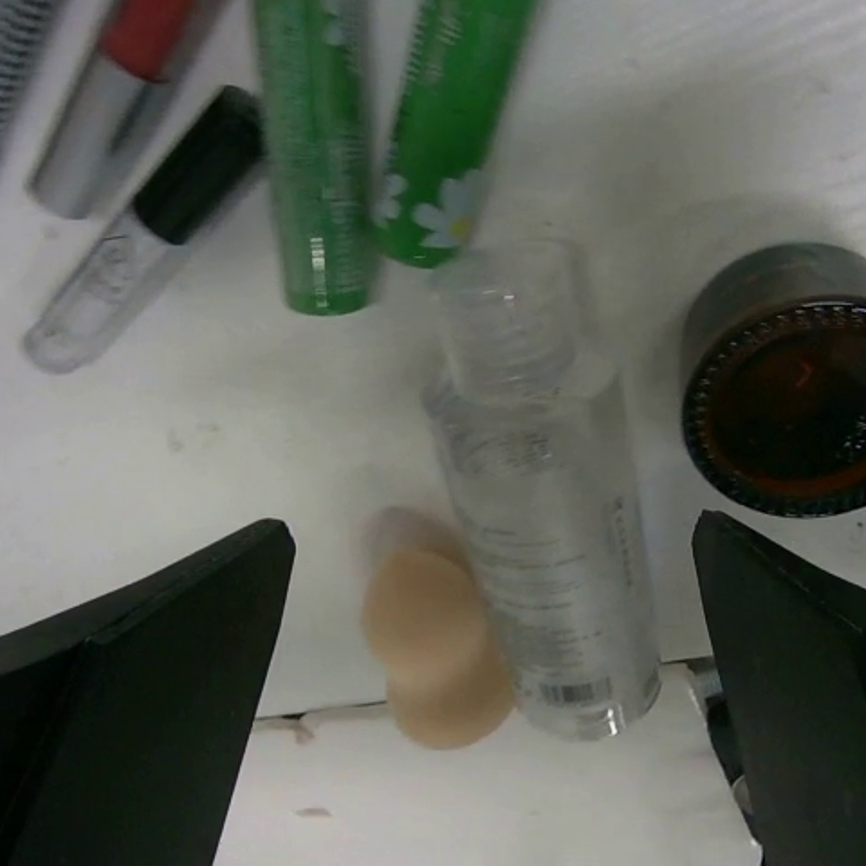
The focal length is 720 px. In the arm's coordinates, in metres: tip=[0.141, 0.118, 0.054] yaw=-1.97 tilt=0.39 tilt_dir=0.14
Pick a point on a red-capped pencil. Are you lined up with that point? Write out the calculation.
Red-capped pencil: at (118, 91)
Going straight down, the gripper lands at: (491, 530)
Offset right in the image ≈ -0.077 m
Offset up in the image ≈ 0.082 m
Image right, in the arm's axes = (cos(yaw), sin(yaw)) = (cos(-1.97), sin(-1.97)) = (-0.389, -0.921)
Image up, in the arm's axes = (-sin(yaw), cos(yaw)) = (0.921, -0.389)
Move = offset right × image right + offset up × image up = -0.077 × (-0.389, -0.921) + 0.082 × (0.921, -0.389) = (0.105, 0.039) m
Goal = tip + move = (0.141, 0.118) + (0.105, 0.039) = (0.246, 0.157) m
Length of the move = √(0.105² + 0.039²) = 0.112 m
Lined up (within 0.02 m)? 0.112 ≥ 0.02, so no
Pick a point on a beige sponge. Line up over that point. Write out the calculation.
Beige sponge: at (432, 641)
Going straight down, the gripper lands at: (491, 530)
Offset right in the image ≈ -0.020 m
Offset up in the image ≈ -0.048 m
Image right, in the arm's axes = (cos(yaw), sin(yaw)) = (cos(-1.97), sin(-1.97)) = (-0.389, -0.921)
Image up, in the arm's axes = (-sin(yaw), cos(yaw)) = (0.921, -0.389)
Move = offset right × image right + offset up × image up = -0.020 × (-0.389, -0.921) + (-0.048) × (0.921, -0.389) = (-0.036, 0.037) m
Goal = tip + move = (0.141, 0.118) + (-0.036, 0.037) = (0.105, 0.155) m
Length of the move = √((-0.036)² + 0.037²) = 0.052 m
Lined up before moving (within 0.02 m)? 0.052 ≥ 0.02, so no
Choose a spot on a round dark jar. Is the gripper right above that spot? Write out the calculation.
Round dark jar: at (816, 383)
Going straight down, the gripper lands at: (491, 530)
Offset right in the image ≈ 0.058 m
Offset up in the image ≈ 0.037 m
Image right, in the arm's axes = (cos(yaw), sin(yaw)) = (cos(-1.97), sin(-1.97)) = (-0.389, -0.921)
Image up, in the arm's axes = (-sin(yaw), cos(yaw)) = (0.921, -0.389)
Move = offset right × image right + offset up × image up = 0.058 × (-0.389, -0.921) + 0.037 × (0.921, -0.389) = (0.012, -0.068) m
Goal = tip + move = (0.141, 0.118) + (0.012, -0.068) = (0.153, 0.050) m
Length of the move = √(0.012² + (-0.068)²) = 0.069 m
Lined up (within 0.02 m)? 0.069 ≥ 0.02, so no
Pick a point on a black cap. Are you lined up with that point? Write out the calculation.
Black cap: at (202, 166)
Going straight down, the gripper lands at: (491, 530)
Offset right in the image ≈ -0.063 m
Offset up in the image ≈ 0.068 m
Image right, in the arm's axes = (cos(yaw), sin(yaw)) = (cos(-1.97), sin(-1.97)) = (-0.389, -0.921)
Image up, in the arm's axes = (-sin(yaw), cos(yaw)) = (0.921, -0.389)
Move = offset right × image right + offset up × image up = -0.063 × (-0.389, -0.921) + 0.068 × (0.921, -0.389) = (0.087, 0.032) m
Goal = tip + move = (0.141, 0.118) + (0.087, 0.032) = (0.228, 0.150) m
Length of the move = √(0.087² + 0.032²) = 0.093 m
Lined up (within 0.02 m)? 0.093 ≥ 0.02, so no
